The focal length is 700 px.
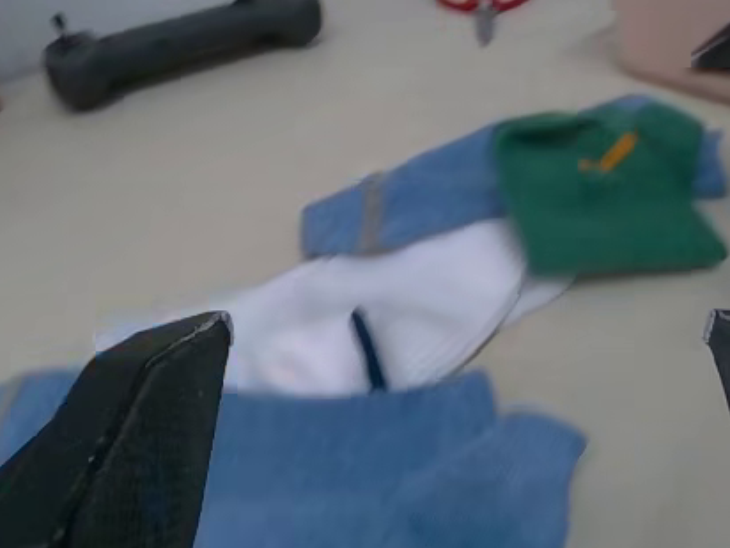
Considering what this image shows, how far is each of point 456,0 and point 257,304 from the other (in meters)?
0.434

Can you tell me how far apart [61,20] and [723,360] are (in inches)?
21.71

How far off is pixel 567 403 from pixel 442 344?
0.049 m

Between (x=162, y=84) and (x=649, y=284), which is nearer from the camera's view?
(x=649, y=284)

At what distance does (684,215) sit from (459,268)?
97 mm

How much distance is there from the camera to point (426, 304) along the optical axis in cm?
27.3

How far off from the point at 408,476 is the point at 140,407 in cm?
14.6

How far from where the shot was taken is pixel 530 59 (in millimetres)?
484

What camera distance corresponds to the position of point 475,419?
22.0 cm

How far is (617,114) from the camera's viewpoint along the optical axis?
1.182ft

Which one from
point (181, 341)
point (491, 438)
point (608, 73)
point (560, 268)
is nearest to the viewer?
point (181, 341)

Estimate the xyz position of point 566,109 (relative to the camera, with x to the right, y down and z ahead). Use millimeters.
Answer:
(121, -99, 414)

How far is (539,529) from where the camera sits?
0.189 m

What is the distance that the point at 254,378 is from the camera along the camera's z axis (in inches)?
9.80

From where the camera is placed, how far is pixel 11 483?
0.064 metres

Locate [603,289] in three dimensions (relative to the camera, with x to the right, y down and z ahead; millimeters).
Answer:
(97, 7, 278)

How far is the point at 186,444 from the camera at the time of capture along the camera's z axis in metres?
0.085

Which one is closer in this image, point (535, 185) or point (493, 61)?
point (535, 185)

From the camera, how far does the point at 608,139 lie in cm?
32.1

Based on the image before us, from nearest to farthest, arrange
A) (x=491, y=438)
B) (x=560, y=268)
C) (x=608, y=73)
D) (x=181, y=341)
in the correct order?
(x=181, y=341) → (x=491, y=438) → (x=560, y=268) → (x=608, y=73)

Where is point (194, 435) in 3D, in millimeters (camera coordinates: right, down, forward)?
(-21, 20, 88)

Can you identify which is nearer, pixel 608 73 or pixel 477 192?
pixel 477 192

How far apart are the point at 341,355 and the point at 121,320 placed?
10.7 centimetres
